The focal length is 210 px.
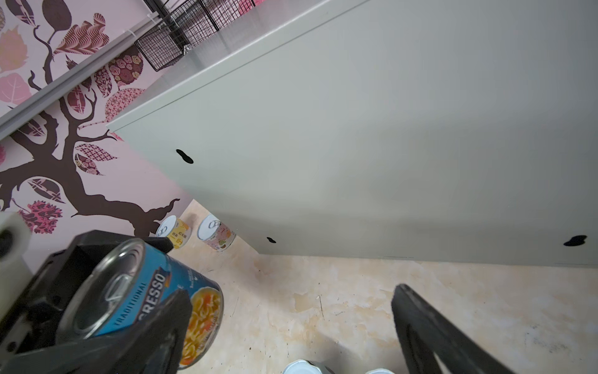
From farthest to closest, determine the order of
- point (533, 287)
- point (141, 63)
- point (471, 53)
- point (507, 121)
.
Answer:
1. point (141, 63)
2. point (533, 287)
3. point (507, 121)
4. point (471, 53)

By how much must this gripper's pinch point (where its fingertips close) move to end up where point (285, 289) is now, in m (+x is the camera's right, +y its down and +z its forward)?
(-0.008, 0.148, 0.305)

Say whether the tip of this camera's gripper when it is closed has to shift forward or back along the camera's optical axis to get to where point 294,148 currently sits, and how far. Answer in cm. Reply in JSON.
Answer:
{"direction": "forward", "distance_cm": 11.5}

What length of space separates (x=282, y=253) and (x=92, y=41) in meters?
0.745

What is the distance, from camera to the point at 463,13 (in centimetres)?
11.1

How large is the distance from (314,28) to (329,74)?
0.095ft

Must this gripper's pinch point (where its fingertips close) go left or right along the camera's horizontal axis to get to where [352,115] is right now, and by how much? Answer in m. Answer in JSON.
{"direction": "right", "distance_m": 0.051}

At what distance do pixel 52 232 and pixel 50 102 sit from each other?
12.31 inches

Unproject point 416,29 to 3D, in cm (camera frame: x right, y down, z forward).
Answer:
(7.3, -8.0, 12.0)

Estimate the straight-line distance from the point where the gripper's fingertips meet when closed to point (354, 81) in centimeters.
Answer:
13.5

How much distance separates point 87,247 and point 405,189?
0.320 metres

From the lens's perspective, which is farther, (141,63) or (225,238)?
(141,63)

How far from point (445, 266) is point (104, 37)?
0.954 m

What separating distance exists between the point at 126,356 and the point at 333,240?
306 millimetres

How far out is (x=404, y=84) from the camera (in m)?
0.143

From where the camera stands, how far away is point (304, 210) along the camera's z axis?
0.292 meters

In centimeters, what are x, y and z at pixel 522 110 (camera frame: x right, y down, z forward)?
(15.4, -4.1, 13.9)

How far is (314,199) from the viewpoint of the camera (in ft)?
0.881

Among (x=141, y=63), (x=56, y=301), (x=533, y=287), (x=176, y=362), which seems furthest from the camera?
(x=141, y=63)

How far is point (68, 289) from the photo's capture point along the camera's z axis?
181mm

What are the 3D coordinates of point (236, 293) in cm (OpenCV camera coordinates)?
(-11.4, 22.9, 44.5)

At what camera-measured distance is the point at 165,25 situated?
0.694 meters

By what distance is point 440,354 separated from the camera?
0.067 m

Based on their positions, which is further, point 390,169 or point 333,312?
point 333,312

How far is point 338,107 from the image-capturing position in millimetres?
166

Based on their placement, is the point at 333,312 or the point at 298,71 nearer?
the point at 298,71

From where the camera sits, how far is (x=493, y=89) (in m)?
0.134
